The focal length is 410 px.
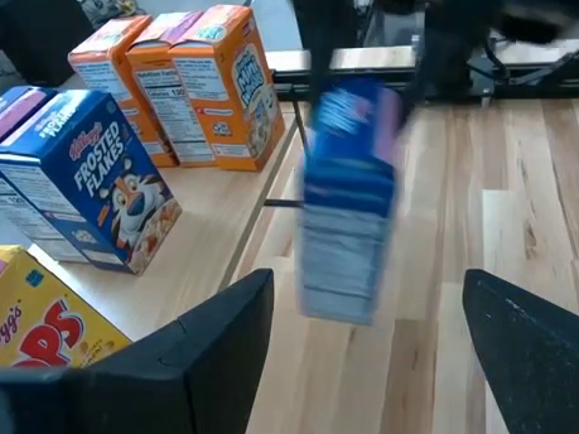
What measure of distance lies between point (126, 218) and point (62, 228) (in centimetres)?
4.3

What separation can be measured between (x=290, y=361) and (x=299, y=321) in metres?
0.044

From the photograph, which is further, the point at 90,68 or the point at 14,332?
the point at 90,68

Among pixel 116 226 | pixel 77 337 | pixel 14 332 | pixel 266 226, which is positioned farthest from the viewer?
pixel 266 226

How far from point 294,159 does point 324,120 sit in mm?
448

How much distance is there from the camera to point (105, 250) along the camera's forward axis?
316 mm

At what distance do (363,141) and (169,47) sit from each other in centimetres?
21.5

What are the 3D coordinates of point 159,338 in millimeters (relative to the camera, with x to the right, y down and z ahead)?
(-21, 20, 70)

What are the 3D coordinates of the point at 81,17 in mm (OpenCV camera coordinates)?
(-1535, -1489, 3218)

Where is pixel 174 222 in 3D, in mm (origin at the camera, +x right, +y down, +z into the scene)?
(-98, 5, 367)

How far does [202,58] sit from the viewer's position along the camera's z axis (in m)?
0.310

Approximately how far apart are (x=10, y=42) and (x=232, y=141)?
130.78 inches

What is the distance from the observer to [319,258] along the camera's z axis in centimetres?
20.6

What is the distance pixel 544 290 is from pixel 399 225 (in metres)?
0.175

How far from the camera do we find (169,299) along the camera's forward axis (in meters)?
0.312

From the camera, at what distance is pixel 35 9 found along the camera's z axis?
114.48 inches

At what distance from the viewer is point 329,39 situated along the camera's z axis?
0.641 feet

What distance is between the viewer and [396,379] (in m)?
0.372

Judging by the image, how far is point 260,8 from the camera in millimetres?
3369

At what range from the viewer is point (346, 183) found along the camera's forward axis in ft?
0.539

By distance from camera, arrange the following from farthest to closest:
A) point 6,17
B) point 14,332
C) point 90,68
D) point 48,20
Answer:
1. point 48,20
2. point 6,17
3. point 90,68
4. point 14,332

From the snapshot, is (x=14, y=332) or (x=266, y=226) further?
(x=266, y=226)

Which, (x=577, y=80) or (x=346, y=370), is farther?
(x=577, y=80)
